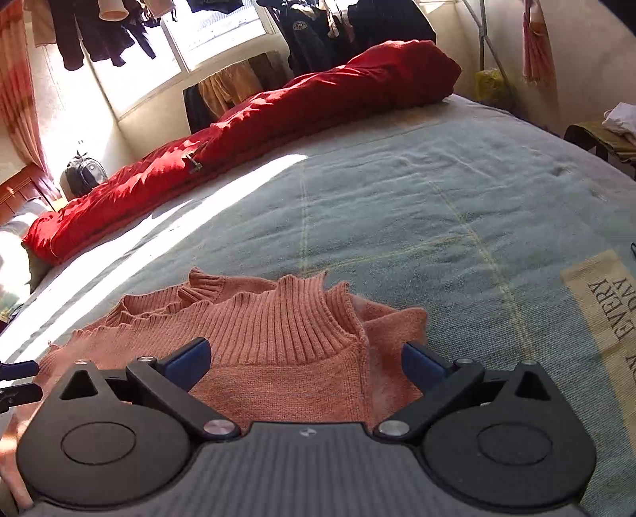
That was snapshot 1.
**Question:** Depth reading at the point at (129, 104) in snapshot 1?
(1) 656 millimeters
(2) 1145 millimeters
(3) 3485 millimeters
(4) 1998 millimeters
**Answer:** 4

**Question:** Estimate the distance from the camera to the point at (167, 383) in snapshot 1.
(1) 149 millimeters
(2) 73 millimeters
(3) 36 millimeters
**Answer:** 2

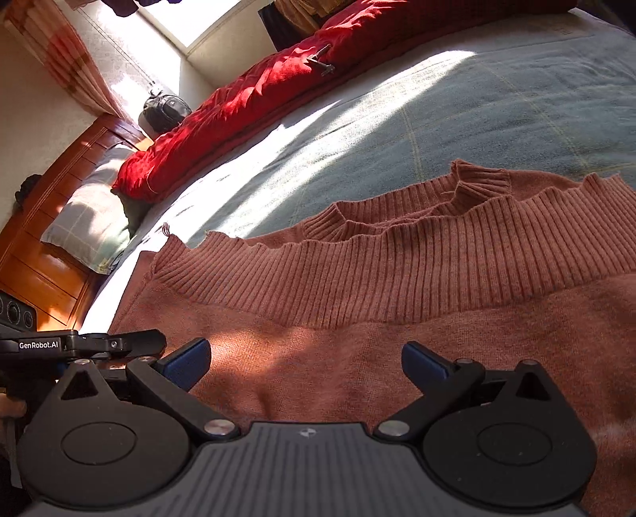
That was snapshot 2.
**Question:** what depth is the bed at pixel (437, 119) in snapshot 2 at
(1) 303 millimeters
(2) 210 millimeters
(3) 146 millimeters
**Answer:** 1

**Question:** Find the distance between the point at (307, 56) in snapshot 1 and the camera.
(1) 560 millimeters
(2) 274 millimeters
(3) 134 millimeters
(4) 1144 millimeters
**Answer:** 4

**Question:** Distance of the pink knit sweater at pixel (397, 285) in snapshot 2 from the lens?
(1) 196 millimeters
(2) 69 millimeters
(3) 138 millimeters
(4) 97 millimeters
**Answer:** 1

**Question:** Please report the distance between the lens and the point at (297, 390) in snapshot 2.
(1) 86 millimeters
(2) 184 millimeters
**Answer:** 2

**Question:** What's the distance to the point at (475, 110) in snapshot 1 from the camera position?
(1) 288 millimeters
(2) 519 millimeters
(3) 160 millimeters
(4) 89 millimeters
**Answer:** 2

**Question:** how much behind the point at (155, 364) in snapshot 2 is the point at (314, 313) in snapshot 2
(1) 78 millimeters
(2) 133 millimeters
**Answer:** 2

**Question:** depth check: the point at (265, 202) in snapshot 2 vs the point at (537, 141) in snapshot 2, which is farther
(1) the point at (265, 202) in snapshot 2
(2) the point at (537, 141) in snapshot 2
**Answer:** 1

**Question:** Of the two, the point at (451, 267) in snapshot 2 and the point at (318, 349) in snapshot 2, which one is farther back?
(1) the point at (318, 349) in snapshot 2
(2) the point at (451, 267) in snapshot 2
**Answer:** 1

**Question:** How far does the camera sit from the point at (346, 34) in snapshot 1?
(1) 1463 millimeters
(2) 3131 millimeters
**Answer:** 1

